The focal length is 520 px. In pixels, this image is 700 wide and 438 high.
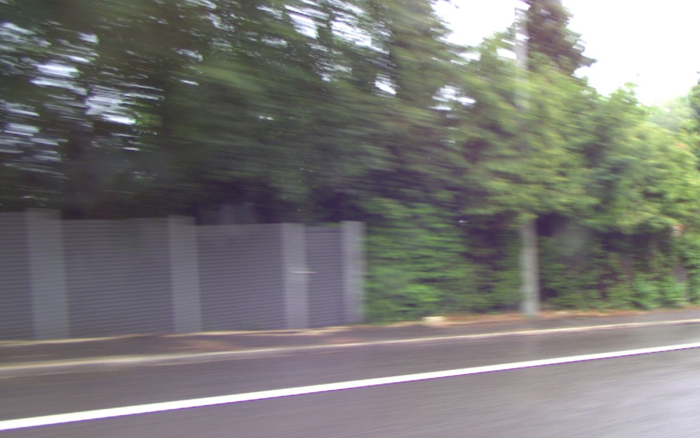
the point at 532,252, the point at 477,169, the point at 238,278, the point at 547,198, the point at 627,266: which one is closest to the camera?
the point at 238,278

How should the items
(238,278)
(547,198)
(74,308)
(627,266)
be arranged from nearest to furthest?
(74,308) → (238,278) → (547,198) → (627,266)

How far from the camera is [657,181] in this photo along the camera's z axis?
41.2 ft

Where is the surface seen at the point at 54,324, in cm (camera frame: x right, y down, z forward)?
(-422, 149, 803)

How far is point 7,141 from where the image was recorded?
991 cm

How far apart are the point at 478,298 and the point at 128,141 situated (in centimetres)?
718

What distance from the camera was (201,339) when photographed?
7729mm

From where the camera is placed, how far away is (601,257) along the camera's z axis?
12965 mm

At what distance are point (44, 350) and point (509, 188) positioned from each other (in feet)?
26.5

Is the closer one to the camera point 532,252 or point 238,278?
point 238,278

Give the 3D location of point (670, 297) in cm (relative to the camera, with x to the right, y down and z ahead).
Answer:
(928, 214, 1403)

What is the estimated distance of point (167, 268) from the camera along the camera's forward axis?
341 inches

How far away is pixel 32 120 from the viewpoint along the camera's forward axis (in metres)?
9.51

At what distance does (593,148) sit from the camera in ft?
37.9

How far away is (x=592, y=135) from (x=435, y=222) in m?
4.50

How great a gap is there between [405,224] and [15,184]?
6779 mm

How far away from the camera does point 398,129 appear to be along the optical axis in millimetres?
8885

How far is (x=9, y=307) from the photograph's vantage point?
25.8 feet

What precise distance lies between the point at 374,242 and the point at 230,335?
3.12 meters

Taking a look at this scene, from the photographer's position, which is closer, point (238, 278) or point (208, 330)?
point (208, 330)

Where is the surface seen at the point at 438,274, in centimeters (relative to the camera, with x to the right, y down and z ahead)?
(186, 111, 1075)

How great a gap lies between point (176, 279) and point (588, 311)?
885cm

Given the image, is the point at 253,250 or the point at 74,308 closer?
the point at 74,308
